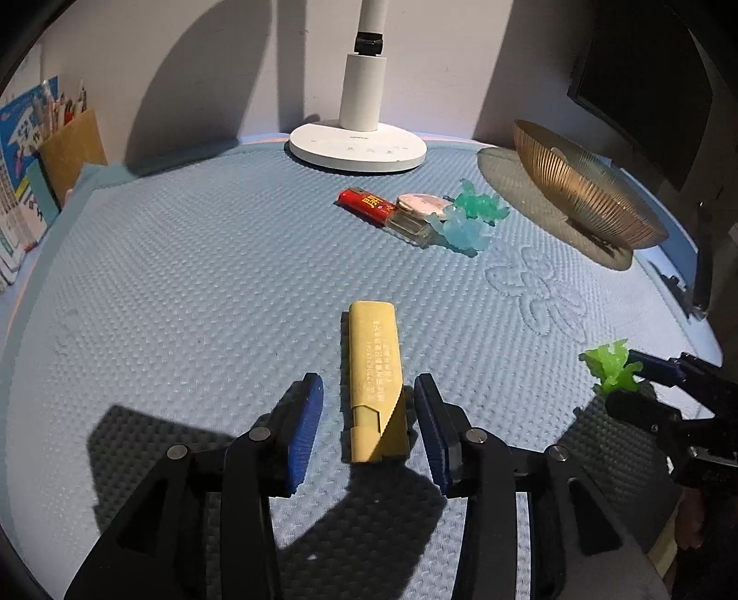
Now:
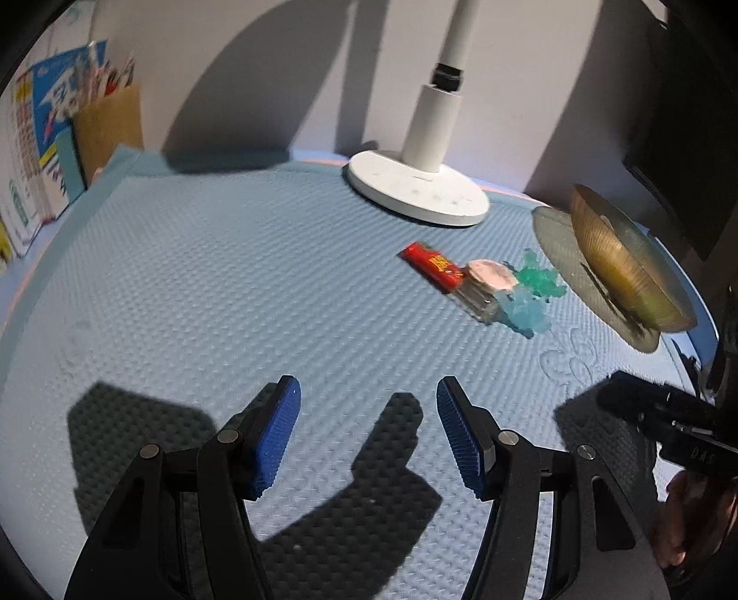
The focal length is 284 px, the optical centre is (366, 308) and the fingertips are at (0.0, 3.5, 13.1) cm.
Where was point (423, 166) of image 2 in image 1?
[359, 127]
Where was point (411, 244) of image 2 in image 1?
[344, 190]
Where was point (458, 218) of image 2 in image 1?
[393, 164]
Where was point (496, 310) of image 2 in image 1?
[429, 232]
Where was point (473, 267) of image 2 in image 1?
[403, 199]
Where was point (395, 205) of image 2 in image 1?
[333, 163]
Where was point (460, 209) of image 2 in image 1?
[395, 156]
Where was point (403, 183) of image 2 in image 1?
[340, 143]
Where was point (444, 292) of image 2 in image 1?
[378, 226]
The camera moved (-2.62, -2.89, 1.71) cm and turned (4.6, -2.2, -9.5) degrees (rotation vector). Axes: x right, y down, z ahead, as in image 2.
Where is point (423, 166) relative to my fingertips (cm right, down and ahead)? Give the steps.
Same point in image 1: (359, 127)
Lens distortion: too large to triangulate
Depth ~ 28.8 cm
Right of the camera ~ 6.4 cm
Down from the camera ~ -16.0 cm
From the fingertips = (right, down, depth) - fingertips = (6.4, -16.0, 28.8) - (0.0, 3.5, 13.1) = (6.4, -19.5, 15.7) cm
Would closing now pinch that exact spot? no
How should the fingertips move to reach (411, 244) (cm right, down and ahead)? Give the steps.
Same point in image 1: (344, 190)
Lens distortion: small
Corrected for the turn = (344, 190) rotated by (-4.6, 2.2, 9.5) degrees = (373, 215)
Shift in x = 373 - 411 = -38 px
Pixels from centre = 373 - 366 = 7 px
Depth = (focal length * move right - pixels from centre * move ahead) / shift = (284 * (-2.62) - 7 * 1.71) / (-38) = (-744.08 - 11.97) / (-38) = -756.05 / (-38) = 19.9 cm
Right of the camera = (x - centre x) * depth / focal length = (411 - 366) * 19.9 / 284 = 3.2 cm
Down from the camera = (y - centre y) * depth / focal length = (244 - 308) * 19.9 / 284 = -4.5 cm
From the fingertips = (right, down, depth) - fingertips = (3.2, -4.5, 19.9) - (0.0, 3.5, 13.1) = (3.2, -8.0, 6.8) cm
Would closing now pinch that exact spot? no
